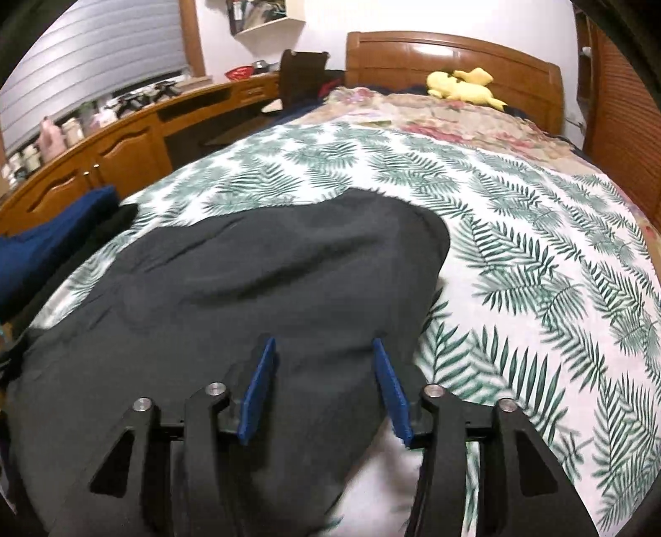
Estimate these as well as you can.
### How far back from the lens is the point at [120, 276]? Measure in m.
Roughly 0.157m from the viewpoint.

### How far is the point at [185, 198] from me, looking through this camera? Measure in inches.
Around 16.8in.

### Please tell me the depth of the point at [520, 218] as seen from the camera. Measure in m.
Looks like 0.323m.

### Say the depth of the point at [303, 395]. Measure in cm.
Maybe 10.2cm.

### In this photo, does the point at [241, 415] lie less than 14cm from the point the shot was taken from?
Yes

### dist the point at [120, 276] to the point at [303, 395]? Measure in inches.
Estimated: 6.9in.

